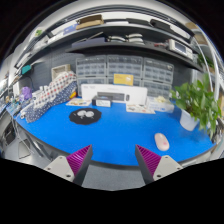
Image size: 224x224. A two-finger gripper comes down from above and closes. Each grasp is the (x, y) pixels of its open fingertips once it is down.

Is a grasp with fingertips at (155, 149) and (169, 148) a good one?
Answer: Yes

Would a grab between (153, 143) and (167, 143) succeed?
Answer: Yes

